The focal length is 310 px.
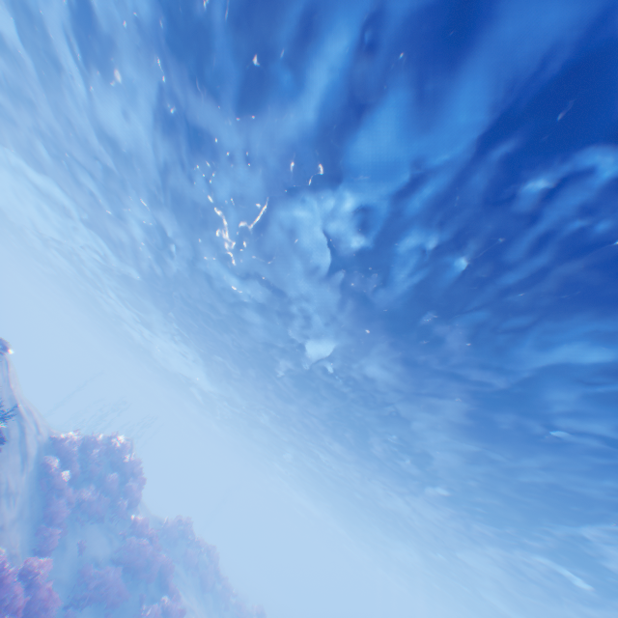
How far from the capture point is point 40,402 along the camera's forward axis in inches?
2088

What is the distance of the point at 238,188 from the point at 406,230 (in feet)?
20.5

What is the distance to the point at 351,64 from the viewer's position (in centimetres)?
682

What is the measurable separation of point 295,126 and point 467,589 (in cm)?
4312

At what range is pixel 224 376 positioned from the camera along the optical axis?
1107 inches

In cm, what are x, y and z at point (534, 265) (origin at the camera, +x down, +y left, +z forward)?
(-107, -547, 749)

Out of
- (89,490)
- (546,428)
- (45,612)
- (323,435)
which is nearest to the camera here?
(45,612)

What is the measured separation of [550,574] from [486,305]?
20.5 m

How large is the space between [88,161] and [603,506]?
90.6 ft

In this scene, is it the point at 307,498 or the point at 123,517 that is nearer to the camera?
the point at 123,517

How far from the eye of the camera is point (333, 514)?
1724 inches

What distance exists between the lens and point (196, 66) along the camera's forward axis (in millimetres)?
8930

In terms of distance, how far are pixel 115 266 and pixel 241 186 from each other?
1879 cm

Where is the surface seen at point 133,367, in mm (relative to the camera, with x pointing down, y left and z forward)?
(10576, 31727, 55938)

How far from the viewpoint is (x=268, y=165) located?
32.3ft

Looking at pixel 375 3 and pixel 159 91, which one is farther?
pixel 159 91

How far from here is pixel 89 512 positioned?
1267 centimetres

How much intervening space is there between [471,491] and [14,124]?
108 ft

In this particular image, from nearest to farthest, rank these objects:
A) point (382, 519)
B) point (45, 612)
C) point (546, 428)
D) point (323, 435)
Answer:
point (45, 612), point (546, 428), point (323, 435), point (382, 519)

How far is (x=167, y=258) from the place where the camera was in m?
18.4

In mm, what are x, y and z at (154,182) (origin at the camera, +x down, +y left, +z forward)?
(-5703, 7014, 13984)

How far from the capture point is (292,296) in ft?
45.8
